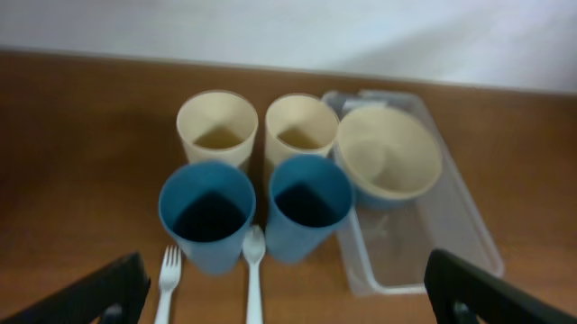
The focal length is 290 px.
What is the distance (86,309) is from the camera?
68 mm

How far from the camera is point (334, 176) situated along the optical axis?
0.335m

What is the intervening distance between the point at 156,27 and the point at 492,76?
783 millimetres

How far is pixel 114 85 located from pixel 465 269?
64.0 centimetres

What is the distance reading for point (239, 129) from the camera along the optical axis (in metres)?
0.387

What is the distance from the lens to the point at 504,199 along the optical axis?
55.3 centimetres

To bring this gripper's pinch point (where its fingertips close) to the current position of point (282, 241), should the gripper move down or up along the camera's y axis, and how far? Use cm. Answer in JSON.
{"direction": "down", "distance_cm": 6.0}

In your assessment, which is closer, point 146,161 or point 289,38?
point 146,161

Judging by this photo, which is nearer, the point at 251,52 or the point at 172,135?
the point at 172,135

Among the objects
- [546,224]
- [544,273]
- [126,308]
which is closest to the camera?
[126,308]

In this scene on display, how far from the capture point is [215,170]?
1.025 feet

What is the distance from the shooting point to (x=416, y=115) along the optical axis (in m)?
0.513

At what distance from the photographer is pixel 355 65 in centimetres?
67.0

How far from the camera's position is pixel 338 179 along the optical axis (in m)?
0.332

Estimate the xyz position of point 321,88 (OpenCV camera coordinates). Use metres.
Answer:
(0.070, -0.162, 0.641)

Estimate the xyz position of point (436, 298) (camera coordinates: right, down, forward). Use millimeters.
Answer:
(45, 42, 89)

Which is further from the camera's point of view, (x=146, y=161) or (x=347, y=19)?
(x=347, y=19)

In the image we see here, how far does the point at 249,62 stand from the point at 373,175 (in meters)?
0.363

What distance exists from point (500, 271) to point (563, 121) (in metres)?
0.585

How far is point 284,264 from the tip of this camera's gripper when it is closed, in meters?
0.349

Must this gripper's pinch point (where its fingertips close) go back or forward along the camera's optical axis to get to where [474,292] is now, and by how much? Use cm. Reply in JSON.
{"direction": "back", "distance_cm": 2.3}

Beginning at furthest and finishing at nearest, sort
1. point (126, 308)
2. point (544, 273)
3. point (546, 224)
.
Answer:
point (546, 224)
point (544, 273)
point (126, 308)

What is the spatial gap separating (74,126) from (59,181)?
0.109m

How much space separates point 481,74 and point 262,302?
0.732m

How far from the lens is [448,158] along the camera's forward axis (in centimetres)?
46.1

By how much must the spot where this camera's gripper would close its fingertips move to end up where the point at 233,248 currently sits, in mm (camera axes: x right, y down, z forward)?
(-57, 57, 213)

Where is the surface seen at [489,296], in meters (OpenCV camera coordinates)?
(0.046, 0.031, 0.067)
